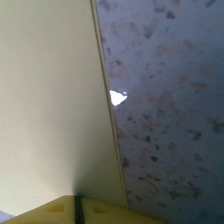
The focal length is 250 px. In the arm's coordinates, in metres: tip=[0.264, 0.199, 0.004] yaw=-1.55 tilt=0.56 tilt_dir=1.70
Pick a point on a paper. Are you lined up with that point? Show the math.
Paper: at (12, 88)
Where the gripper would land: (81, 207)
Gap right in the image ≈ -0.026 m
Gap up in the image ≈ 0.044 m
Image right, in the arm's axes = (cos(yaw), sin(yaw)) = (cos(-1.55), sin(-1.55)) = (0.021, -1.000)
Image up, in the arm's axes = (-sin(yaw), cos(yaw)) = (1.000, 0.021)
Move = gap right × image right + gap up × image up = -0.026 × (0.021, -1.000) + 0.044 × (1.000, 0.021) = (0.043, 0.027) m
New position = tip + move = (0.264, 0.199) + (0.043, 0.027) = (0.307, 0.226) m
Distance to move = √(0.043² + 0.027²) = 0.051 m
Lined up (within 0.02 m)? 0.051 ≥ 0.02, so no
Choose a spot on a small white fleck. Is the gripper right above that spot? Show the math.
Small white fleck: at (117, 97)
Where the gripper would land: (81, 207)
Gap right in the image ≈ 0.012 m
Gap up in the image ≈ 0.050 m
Image right, in the arm's axes = (cos(yaw), sin(yaw)) = (cos(-1.55), sin(-1.55)) = (0.021, -1.000)
Image up, in the arm's axes = (-sin(yaw), cos(yaw)) = (1.000, 0.021)
Move = gap right × image right + gap up × image up = 0.012 × (0.021, -1.000) + 0.050 × (1.000, 0.021) = (0.050, -0.011) m
New position = tip + move = (0.264, 0.199) + (0.050, -0.011) = (0.314, 0.188) m
Distance to move = √(0.050² + (-0.011)²) = 0.051 m
Lined up (within 0.02 m)? 0.051 ≥ 0.02, so no
